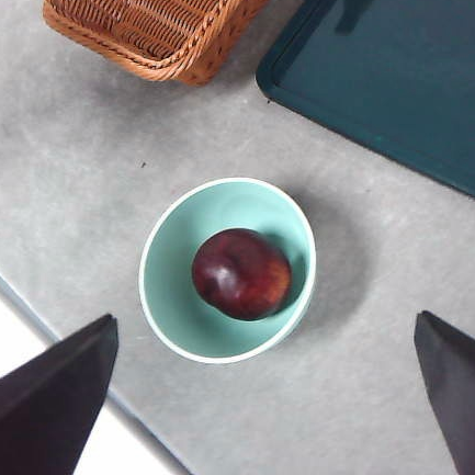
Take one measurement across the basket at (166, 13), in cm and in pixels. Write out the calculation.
Real size ≈ 18.8 cm
Edge pixels: (44, 17), (252, 17)
Apparent size = 252 − 44 = 208 px
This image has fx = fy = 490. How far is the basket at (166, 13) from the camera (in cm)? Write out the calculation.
Distance from the camera = focal length × real size / apparent size = 490 × 18.8 / 208 = 44.3 cm
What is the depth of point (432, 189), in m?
0.342
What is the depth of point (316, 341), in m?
0.332
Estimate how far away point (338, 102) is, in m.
0.387
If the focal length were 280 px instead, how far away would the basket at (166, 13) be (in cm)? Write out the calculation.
Distance from the camera = focal length × real size / apparent size = 280 × 18.8 / 208 = 25.3 cm
